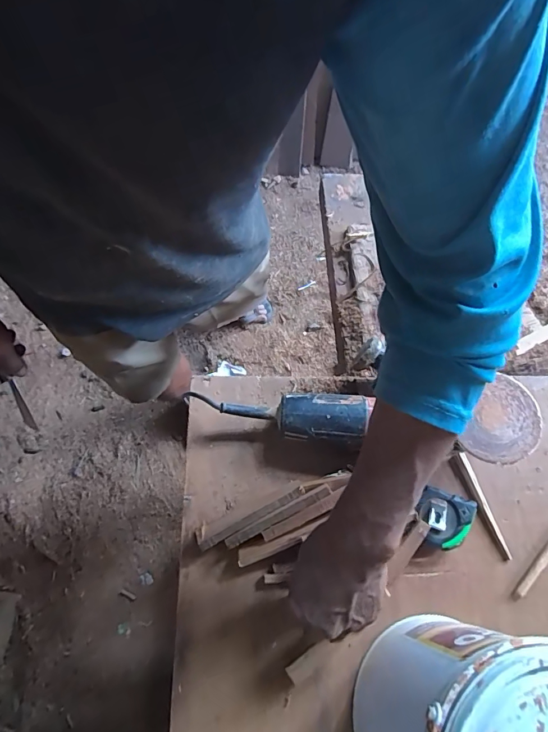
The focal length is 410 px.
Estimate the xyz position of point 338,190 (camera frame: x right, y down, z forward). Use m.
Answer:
(0.114, -0.311, 0.730)

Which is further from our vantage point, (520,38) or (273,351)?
(273,351)

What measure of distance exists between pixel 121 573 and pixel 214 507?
2.522 feet

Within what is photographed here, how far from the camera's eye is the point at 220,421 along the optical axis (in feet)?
1.723

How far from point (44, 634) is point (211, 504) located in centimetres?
84.4

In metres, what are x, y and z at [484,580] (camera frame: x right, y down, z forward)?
(0.242, 0.246, 0.472)

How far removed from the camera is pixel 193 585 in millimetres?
446

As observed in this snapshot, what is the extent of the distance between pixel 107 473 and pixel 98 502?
0.079 metres

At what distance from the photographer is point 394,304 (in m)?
0.301

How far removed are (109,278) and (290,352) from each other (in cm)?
95.0

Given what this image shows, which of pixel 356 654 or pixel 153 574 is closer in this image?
pixel 356 654

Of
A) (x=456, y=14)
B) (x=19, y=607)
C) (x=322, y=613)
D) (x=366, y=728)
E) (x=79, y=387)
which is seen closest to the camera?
(x=456, y=14)

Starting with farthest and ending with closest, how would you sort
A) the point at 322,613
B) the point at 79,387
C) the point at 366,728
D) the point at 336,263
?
the point at 79,387 > the point at 336,263 > the point at 366,728 > the point at 322,613

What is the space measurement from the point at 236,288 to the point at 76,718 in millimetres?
1035

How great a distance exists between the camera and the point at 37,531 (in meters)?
1.082

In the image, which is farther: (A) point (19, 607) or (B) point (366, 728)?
(A) point (19, 607)

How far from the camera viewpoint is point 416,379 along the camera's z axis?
0.285 metres

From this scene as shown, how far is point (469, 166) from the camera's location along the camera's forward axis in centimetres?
21.6

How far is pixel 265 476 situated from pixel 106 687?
85.6 cm

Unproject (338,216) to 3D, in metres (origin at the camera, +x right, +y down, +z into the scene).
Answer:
(0.109, -0.253, 0.699)

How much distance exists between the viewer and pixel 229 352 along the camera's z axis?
1.328 metres

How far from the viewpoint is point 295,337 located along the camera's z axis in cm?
136.4

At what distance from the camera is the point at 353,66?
0.724ft
